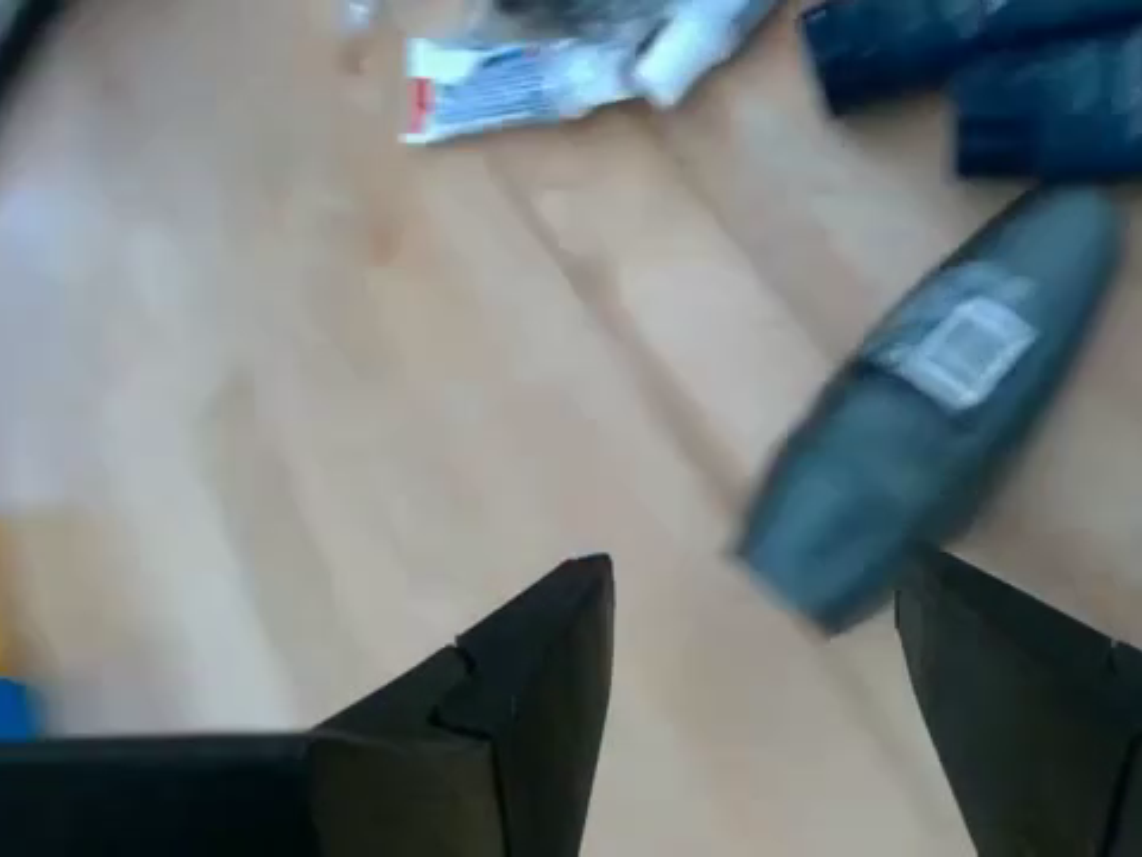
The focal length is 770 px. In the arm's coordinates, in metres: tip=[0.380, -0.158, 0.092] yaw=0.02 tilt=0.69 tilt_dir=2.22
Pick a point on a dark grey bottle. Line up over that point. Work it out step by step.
Dark grey bottle: at (929, 405)
Spot straight below the gripper: (850, 575)
Error right in the picture ≈ 0.019 m
Error up in the picture ≈ 0.034 m
Picture right, in the arm's axes = (cos(yaw), sin(yaw)) = (cos(0.02), sin(0.02)) = (1.000, 0.020)
Picture up, in the arm's axes = (-sin(yaw), cos(yaw)) = (-0.020, 1.000)
Move = error right × picture right + error up × picture up = 0.019 × (1.000, 0.020) + 0.034 × (-0.020, 1.000) = (0.018, 0.034) m
Target = tip + move = (0.380, -0.158) + (0.018, 0.034) = (0.398, -0.124) m
Distance to move = √(0.018² + 0.034²) = 0.038 m
Lined up already (within 0.02 m)? 0.038 ≥ 0.02, so no
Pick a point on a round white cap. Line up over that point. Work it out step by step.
Round white cap: at (691, 46)
Spot straight below the gripper: (850, 575)
Error right in the picture ≈ -0.043 m
Error up in the picture ≈ 0.150 m
Picture right, in the arm's axes = (cos(yaw), sin(yaw)) = (cos(0.02), sin(0.02)) = (1.000, 0.020)
Picture up, in the arm's axes = (-sin(yaw), cos(yaw)) = (-0.020, 1.000)
Move = error right × picture right + error up × picture up = -0.043 × (1.000, 0.020) + 0.150 × (-0.020, 1.000) = (-0.046, 0.149) m
Target = tip + move = (0.380, -0.158) + (-0.046, 0.149) = (0.334, -0.009) m
Distance to move = √((-0.046)² + 0.149²) = 0.156 m
Lined up already (within 0.02 m)? 0.156 ≥ 0.02, so no
